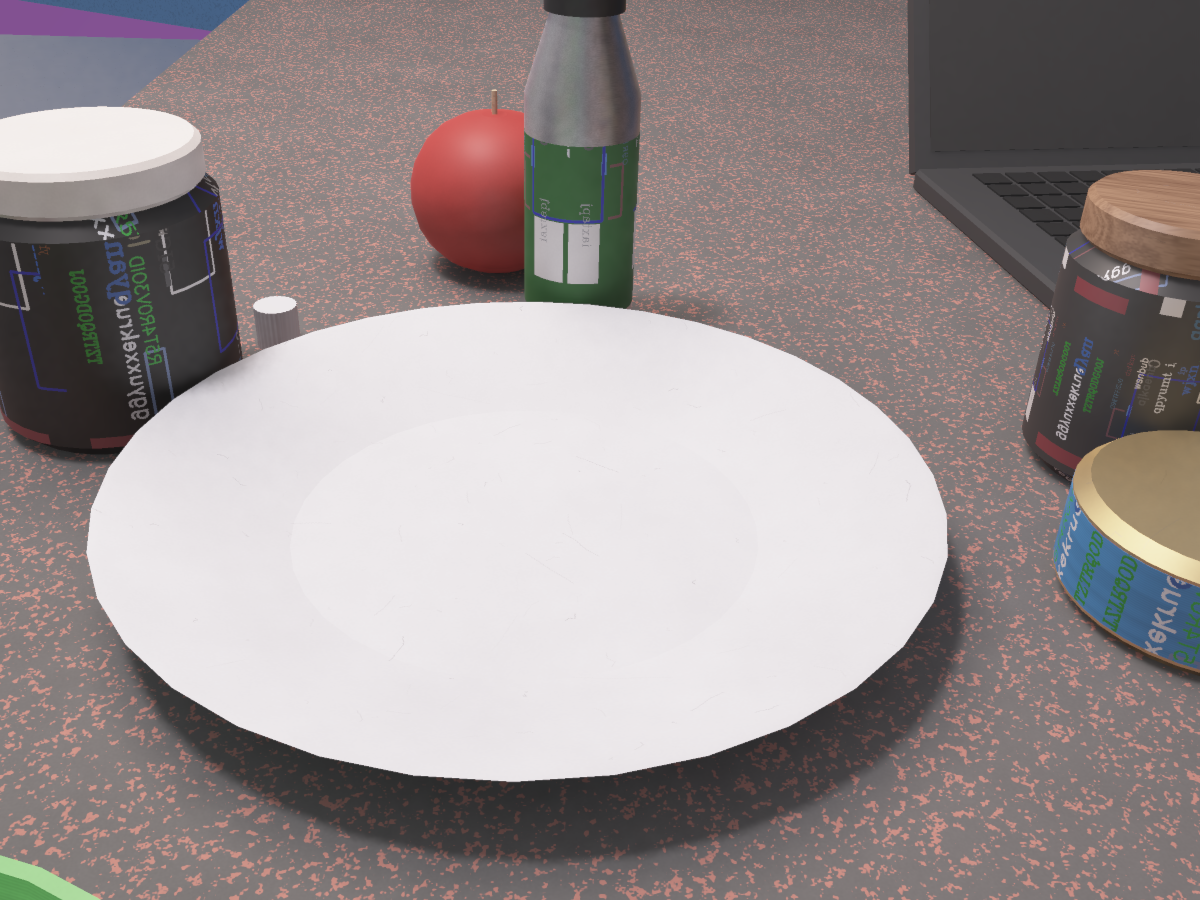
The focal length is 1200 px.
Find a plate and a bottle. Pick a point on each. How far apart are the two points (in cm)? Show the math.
Plate: pixel (517, 541), depth ≈ 36.6 cm
Bottle: pixel (581, 158), depth ≈ 44.3 cm
Difference across the image ≈ 13.7 cm
Depth difference = 44.3 - 36.6 = 7.7 cm
Straight-line distance = √(difference across the image² + depth difference²) = √(13.7² + 7.7²) = 15.7 cm
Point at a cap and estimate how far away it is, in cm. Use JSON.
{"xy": [276, 320], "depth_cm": 47.0}
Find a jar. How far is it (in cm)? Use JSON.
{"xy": [107, 273], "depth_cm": 37.2}
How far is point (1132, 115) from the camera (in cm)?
67.9
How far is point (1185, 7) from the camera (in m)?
0.677
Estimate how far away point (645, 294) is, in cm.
53.7
